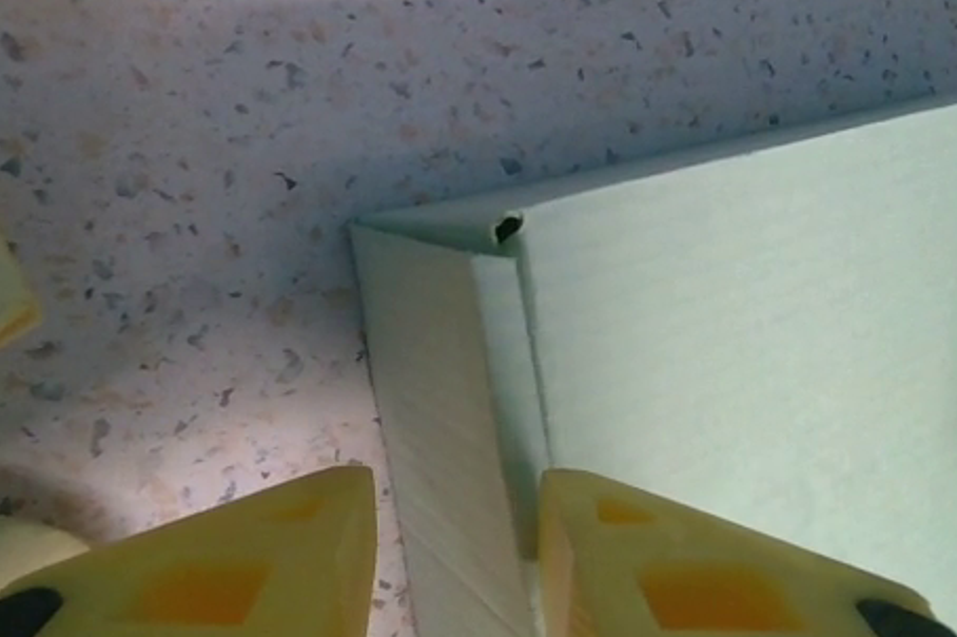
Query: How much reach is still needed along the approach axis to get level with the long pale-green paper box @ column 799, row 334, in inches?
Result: About 1.1 inches, forward only.
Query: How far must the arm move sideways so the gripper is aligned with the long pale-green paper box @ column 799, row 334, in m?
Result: Probably 0.048 meters right.
